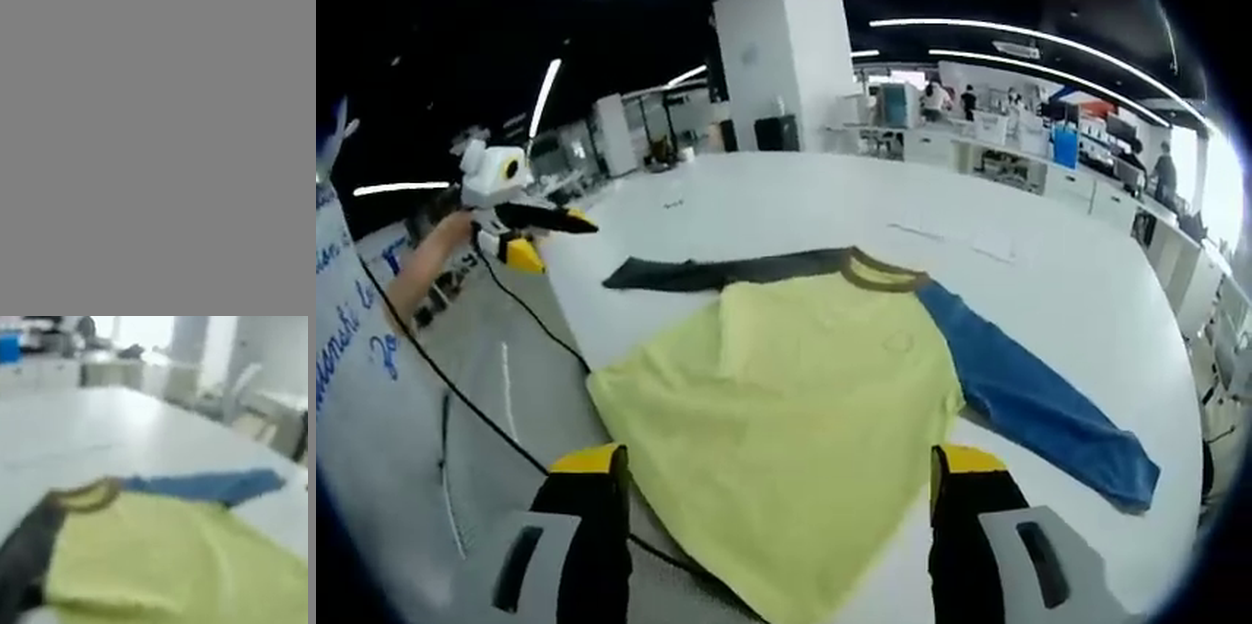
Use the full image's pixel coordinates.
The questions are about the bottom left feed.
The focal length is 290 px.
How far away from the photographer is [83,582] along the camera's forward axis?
0.31 metres

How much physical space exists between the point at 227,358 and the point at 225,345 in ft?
0.79

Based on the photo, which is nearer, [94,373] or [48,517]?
[48,517]

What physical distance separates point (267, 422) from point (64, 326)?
3.59 m

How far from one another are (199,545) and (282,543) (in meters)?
0.17

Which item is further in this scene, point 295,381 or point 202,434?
point 295,381

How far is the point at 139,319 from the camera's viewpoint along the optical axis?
4.88 meters

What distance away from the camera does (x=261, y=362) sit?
4.51m

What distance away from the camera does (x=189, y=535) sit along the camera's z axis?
43.5cm

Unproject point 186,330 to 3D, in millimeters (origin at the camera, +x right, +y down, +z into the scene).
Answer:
(535, -2276, 4271)

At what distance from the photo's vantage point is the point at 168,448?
2.484 feet

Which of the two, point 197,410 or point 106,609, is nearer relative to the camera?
point 106,609

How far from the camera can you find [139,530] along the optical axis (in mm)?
426

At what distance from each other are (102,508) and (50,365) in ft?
7.40

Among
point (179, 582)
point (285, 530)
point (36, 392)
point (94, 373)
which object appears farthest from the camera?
point (94, 373)

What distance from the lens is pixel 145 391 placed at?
10.798ft

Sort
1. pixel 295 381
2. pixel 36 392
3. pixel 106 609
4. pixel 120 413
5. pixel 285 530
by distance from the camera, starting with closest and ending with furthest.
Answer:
pixel 106 609, pixel 285 530, pixel 120 413, pixel 36 392, pixel 295 381

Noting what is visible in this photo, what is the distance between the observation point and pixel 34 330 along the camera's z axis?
4344mm

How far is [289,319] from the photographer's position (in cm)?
397.8

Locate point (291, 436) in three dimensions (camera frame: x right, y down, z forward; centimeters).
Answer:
(117.1, -32.8, 228.7)

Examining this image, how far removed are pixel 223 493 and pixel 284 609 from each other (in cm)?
28.6

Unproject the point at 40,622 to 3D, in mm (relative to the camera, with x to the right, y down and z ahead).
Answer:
(-123, 160, 262)

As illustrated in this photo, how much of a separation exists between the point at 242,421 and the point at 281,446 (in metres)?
0.42
